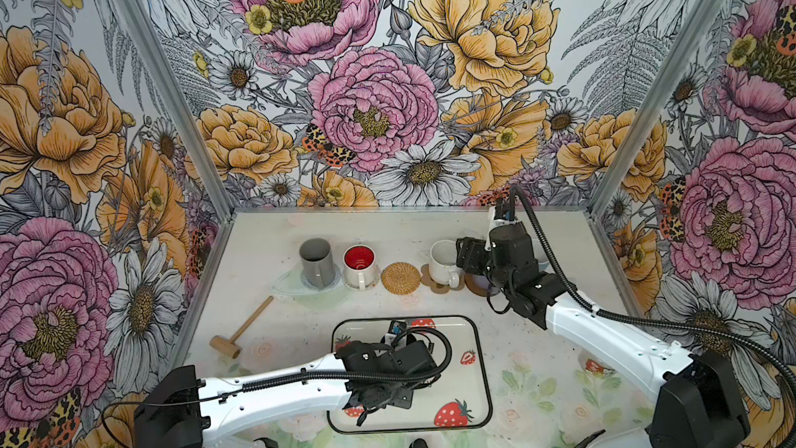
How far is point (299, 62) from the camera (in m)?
0.933
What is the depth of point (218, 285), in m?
1.057
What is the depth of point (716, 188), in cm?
82.3
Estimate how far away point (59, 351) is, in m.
0.652
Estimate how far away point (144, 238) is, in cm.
87.8
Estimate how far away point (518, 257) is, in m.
0.631
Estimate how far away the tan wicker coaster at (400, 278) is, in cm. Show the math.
Edges: (387, 265), (414, 292)
Real size ≈ 10.9 cm
Size in pixels = √((414 - 387)² + (292 - 265)²) = 38 px
Focal length ≈ 390 px
Distance = focal length · real size / size in pixels = 390 · 10.9 / 38 = 111.9 cm
